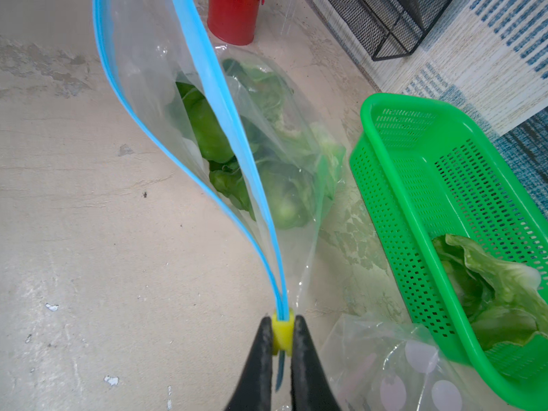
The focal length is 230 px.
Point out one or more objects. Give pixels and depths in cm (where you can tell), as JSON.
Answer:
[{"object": "bag", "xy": [156, 71]}, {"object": "yellow slider", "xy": [283, 335], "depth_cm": 9.1}]

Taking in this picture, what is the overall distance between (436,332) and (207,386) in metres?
0.262

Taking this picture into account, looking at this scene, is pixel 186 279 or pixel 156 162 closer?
pixel 186 279

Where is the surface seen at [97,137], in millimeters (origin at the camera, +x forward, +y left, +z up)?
(290, 216, 78)

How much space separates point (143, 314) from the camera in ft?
0.752

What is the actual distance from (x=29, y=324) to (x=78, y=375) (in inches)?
2.31

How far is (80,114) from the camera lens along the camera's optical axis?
0.296m

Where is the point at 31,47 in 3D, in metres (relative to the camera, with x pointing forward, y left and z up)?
(0.315, 0.320, 0.195)

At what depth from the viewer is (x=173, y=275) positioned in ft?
0.824

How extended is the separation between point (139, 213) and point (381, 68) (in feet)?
1.963

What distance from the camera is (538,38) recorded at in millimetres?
342

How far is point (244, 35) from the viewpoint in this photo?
1.454 feet

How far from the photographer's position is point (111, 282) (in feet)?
0.762

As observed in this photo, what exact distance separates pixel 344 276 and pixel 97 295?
27.6cm

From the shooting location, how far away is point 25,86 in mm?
290

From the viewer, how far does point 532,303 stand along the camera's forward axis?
0.243m

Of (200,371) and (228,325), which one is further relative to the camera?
(228,325)

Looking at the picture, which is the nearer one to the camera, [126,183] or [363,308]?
[126,183]
